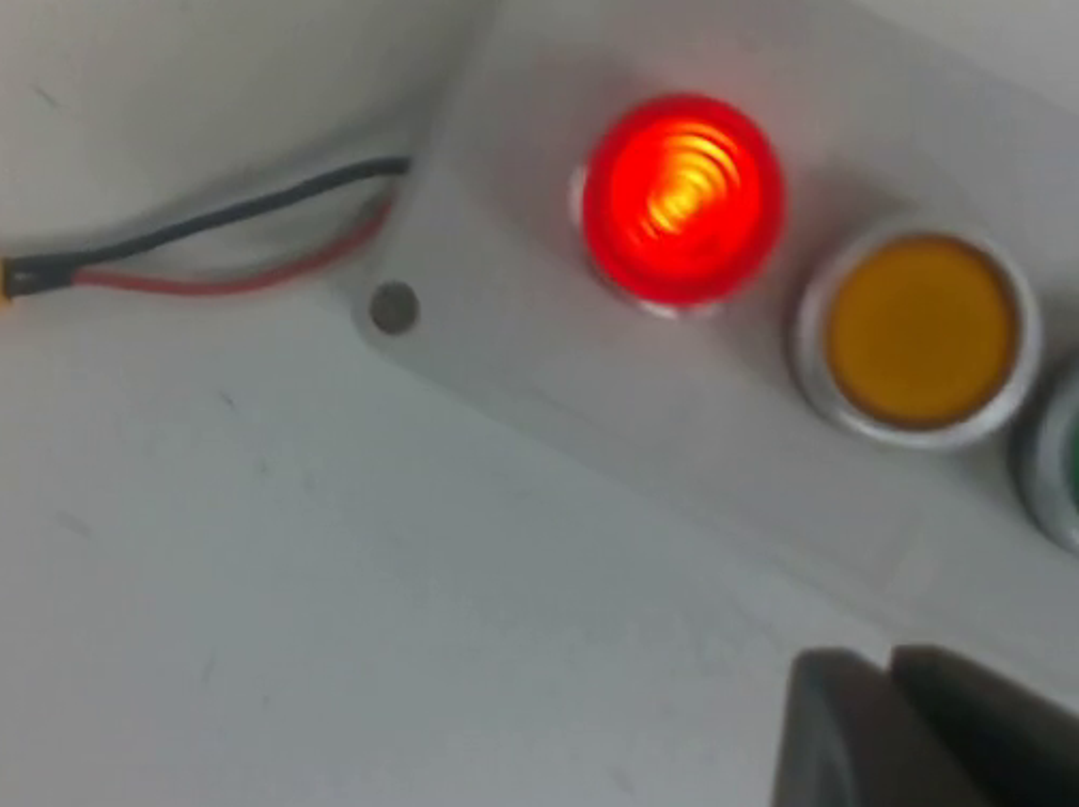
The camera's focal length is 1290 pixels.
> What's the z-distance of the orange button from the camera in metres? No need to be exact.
0.18
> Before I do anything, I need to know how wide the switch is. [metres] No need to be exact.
0.03
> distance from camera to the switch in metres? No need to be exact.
0.18
